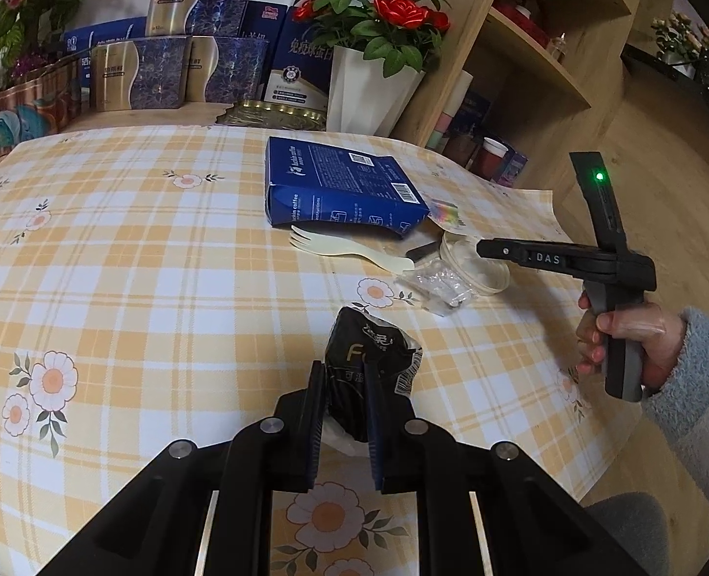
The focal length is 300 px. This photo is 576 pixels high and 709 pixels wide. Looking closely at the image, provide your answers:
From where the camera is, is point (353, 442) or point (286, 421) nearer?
point (286, 421)

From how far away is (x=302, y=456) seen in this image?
6.4 centimetres

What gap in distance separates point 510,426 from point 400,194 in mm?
230

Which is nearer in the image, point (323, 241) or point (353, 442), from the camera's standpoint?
point (353, 442)

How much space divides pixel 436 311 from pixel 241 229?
17.7cm

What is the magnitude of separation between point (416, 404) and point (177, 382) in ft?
0.475

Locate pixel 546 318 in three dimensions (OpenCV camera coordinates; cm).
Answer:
(23.3, 3.7, 31.1)

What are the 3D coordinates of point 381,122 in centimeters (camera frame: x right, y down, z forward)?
(5.3, -30.6, 49.7)

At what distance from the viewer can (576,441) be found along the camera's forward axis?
0.650ft

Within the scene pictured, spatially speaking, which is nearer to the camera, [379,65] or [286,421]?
[286,421]

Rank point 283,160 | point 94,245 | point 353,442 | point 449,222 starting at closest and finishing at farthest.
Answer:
point 353,442
point 94,245
point 283,160
point 449,222

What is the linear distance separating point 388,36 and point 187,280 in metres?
0.440

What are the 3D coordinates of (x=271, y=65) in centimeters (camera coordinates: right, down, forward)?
(-18.5, -51.6, 53.7)

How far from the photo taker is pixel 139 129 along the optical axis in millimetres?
307

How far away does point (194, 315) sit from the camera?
0.169 m

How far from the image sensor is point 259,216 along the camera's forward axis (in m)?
0.254

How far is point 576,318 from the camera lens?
34.7 cm

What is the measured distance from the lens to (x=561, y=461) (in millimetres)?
179

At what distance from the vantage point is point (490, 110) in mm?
802

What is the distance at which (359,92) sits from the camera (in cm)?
44.2

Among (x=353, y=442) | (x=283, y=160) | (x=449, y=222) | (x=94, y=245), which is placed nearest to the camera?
(x=353, y=442)

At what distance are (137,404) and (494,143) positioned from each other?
783 mm

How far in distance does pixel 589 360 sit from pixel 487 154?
57.1 centimetres
